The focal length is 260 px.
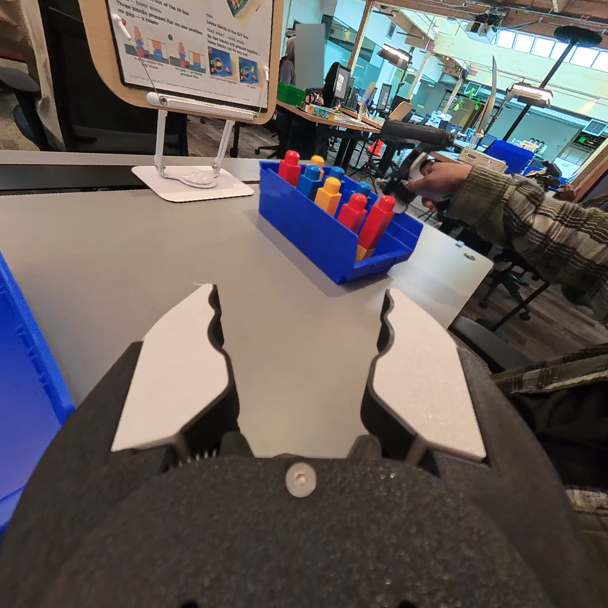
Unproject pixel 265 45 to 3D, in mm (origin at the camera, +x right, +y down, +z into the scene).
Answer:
(-74, -505, 498)

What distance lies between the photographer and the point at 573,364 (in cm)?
35.0

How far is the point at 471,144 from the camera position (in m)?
2.056

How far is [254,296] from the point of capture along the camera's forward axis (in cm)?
37.3

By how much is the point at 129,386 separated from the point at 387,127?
1.908 ft

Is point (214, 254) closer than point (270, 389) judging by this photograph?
No

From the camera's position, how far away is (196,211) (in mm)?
499

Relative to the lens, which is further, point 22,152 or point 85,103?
point 85,103

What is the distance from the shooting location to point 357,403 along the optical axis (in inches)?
11.48

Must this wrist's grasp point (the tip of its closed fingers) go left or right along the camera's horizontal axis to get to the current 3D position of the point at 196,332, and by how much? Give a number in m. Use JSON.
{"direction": "left", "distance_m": 0.037}

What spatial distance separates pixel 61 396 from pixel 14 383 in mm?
142

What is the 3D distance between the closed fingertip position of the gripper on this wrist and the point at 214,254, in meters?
0.317

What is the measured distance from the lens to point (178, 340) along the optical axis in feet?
0.284

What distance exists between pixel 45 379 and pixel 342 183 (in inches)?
19.95

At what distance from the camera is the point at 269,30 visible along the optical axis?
491 millimetres

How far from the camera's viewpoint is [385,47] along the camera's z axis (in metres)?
2.574

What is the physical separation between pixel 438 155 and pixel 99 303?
79.32 inches

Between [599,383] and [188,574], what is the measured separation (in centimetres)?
45.4

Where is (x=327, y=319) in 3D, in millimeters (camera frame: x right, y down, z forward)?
(35, 23, 380)

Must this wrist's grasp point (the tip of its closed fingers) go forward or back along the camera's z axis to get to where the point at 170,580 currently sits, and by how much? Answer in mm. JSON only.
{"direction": "back", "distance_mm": 106}

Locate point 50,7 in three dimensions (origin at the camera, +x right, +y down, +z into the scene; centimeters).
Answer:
(-70.8, -82.9, 71.3)

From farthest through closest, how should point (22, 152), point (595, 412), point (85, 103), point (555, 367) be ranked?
point (85, 103)
point (22, 152)
point (555, 367)
point (595, 412)

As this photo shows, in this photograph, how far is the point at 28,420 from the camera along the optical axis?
19.8 centimetres

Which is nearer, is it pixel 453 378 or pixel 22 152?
pixel 453 378

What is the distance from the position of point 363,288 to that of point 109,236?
0.411 metres

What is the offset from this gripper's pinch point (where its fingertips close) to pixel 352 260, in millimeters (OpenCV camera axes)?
(80, -61, 269)

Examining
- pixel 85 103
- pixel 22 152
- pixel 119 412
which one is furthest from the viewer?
pixel 85 103
